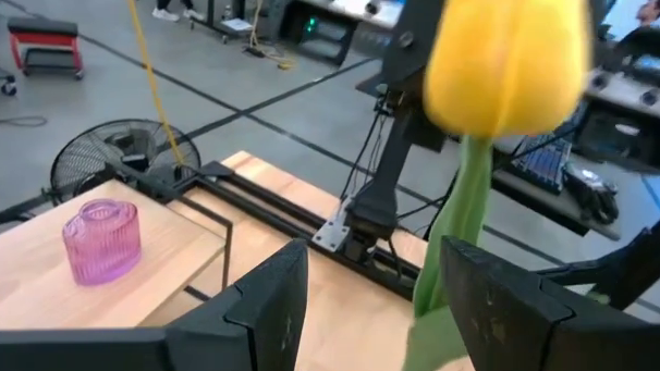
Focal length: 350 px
**Question:** Say whether the spot at pixel <312, 137> sits closer to the lens than the spot at pixel <225, 275> does.
**Answer:** No

**Question:** what is distance of the spot at pixel <227, 137> to the camera
I need it in feet. Roughly is fine.
**Answer:** About 8 feet

**Question:** What's the depth of the spot at pixel <518, 257> in this frame? I need it in feet. Roughly is fine.
**Answer:** About 7 feet

**Question:** Can you tell how far the spot at pixel <327, 89> is from the camera? I need it in feet. Roughly is fine.
**Answer:** About 13 feet

